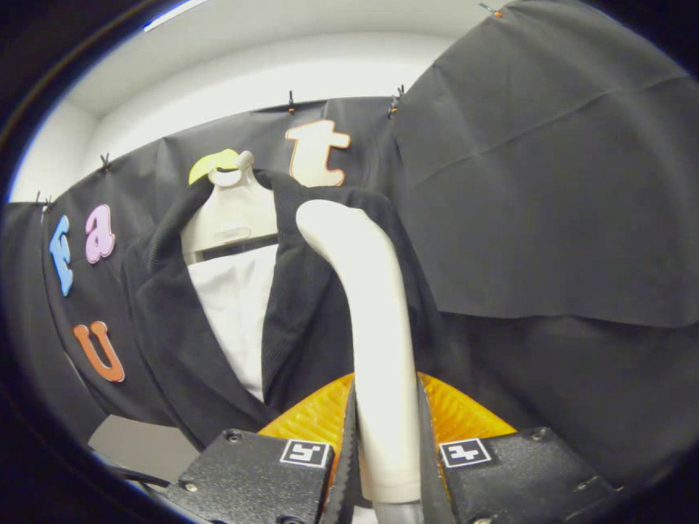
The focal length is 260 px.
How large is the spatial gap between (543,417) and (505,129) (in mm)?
718

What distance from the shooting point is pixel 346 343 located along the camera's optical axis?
24.8 centimetres

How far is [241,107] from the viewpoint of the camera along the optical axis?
687 millimetres

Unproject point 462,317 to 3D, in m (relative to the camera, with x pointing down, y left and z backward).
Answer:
(0.160, -0.282, -0.600)

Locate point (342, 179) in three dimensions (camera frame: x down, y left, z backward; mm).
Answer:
(-283, 28, -748)

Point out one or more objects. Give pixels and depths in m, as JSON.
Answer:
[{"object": "pale bust form", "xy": [231, 208], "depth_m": 0.282}, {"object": "white shirt", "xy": [236, 305], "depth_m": 0.258}, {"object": "garment steamer", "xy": [372, 313], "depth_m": 0.121}, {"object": "black jacket", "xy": [308, 297], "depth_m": 0.244}]

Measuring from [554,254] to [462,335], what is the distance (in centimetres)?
39.5

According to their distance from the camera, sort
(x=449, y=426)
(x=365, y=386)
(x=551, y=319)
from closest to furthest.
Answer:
(x=449, y=426)
(x=365, y=386)
(x=551, y=319)

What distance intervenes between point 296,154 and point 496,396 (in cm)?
100.6

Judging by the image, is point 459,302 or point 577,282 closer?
point 577,282

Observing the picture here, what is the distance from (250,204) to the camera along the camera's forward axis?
285mm

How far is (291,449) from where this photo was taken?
0.060m

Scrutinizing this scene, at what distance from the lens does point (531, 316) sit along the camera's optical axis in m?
0.367

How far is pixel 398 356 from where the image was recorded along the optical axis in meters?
0.110

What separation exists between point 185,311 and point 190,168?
67.2cm

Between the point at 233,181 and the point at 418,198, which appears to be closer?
the point at 233,181

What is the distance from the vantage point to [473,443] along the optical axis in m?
0.055

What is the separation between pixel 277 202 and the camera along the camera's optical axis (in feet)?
0.881
